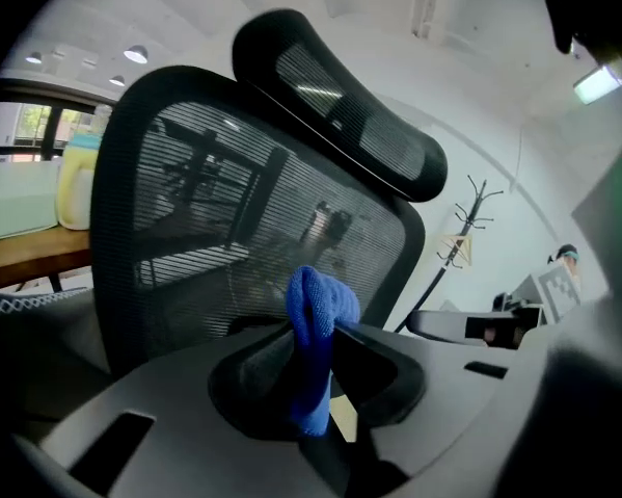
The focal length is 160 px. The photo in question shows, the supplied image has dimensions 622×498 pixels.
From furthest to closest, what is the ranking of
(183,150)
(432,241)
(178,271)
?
(432,241) > (178,271) > (183,150)

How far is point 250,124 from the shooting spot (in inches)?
5.14

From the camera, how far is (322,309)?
0.088 meters

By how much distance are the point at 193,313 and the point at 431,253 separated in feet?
4.973

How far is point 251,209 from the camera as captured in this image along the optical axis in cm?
15.8

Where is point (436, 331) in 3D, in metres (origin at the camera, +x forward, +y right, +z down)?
(0.118, 0.122, 0.081)

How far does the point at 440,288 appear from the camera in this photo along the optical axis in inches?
44.99

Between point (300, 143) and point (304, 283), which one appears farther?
point (300, 143)

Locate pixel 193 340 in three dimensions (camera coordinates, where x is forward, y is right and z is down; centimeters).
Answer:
(14.5, -13.8, 10.8)

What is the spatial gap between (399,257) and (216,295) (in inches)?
13.32

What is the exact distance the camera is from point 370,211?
242 mm

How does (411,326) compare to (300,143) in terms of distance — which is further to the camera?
(300,143)

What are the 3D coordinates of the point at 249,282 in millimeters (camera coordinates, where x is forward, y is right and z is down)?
(175, -72, 39)

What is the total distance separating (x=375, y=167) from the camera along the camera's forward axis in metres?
0.204

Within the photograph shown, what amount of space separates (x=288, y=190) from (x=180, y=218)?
0.380ft

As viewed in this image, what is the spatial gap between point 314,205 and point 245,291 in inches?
5.31

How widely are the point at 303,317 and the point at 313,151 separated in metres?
0.180

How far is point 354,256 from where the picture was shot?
253mm

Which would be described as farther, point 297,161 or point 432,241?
point 432,241

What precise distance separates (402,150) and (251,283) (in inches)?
11.59

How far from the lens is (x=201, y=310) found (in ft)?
0.487

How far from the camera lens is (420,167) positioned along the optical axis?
0.213 metres

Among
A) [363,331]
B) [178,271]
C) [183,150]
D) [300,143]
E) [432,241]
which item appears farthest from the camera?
[432,241]
